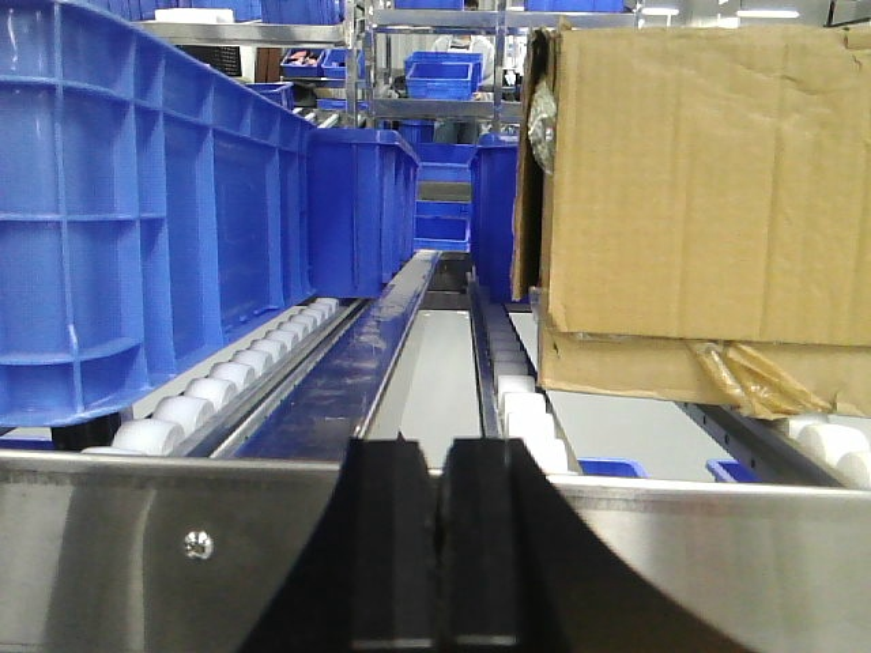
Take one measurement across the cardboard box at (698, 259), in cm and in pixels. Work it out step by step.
True size ≈ 19.6 cm
Edge pixels: (698, 29), (698, 402)
Size in the image = 402 - 29 = 373 px
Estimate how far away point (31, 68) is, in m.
0.243
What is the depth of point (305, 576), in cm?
7.9
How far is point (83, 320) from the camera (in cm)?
27.6
